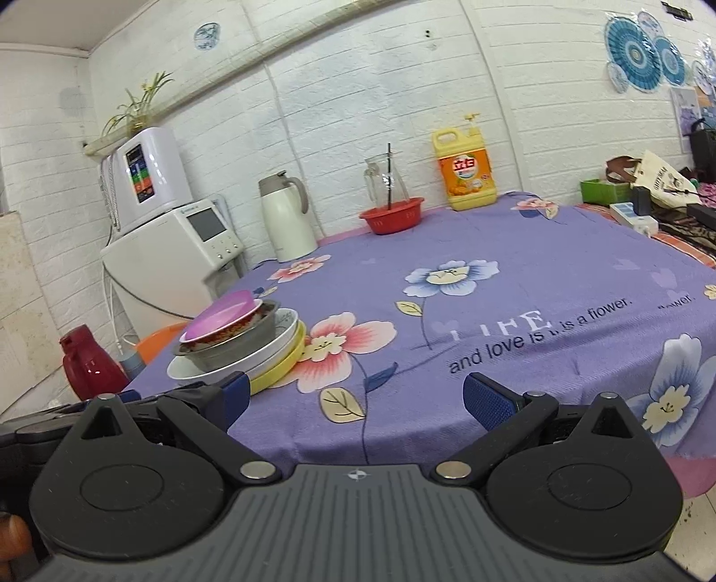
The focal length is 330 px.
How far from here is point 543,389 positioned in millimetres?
205

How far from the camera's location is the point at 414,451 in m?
0.215

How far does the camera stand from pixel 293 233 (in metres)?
0.924

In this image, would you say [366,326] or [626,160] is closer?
[366,326]

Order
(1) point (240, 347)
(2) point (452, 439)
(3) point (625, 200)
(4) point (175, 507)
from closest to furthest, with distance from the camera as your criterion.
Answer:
(4) point (175, 507) → (2) point (452, 439) → (1) point (240, 347) → (3) point (625, 200)

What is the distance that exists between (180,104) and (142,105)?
0.149m

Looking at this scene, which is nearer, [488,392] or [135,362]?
[488,392]

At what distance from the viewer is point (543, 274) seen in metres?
0.369

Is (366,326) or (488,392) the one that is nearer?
(488,392)

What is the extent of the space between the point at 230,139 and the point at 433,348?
3.255 ft

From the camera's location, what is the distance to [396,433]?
0.720 ft

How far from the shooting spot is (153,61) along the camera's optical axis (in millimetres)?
854

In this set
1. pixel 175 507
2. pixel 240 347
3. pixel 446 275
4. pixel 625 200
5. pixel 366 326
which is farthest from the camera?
pixel 625 200

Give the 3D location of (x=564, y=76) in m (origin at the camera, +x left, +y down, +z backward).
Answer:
(-0.673, -0.701, -0.763)

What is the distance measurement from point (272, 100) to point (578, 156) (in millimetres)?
1011

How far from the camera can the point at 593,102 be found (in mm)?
776

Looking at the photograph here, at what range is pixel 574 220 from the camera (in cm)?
50.3

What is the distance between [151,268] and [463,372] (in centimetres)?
97.8

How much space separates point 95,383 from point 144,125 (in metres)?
0.803

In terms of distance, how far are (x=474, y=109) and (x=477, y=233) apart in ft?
1.681

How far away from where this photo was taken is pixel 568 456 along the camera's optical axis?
0.053 m

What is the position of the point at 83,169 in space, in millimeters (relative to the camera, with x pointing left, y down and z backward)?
(1066, -470, -900)

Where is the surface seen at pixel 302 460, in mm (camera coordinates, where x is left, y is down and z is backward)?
(43, 130, -231)
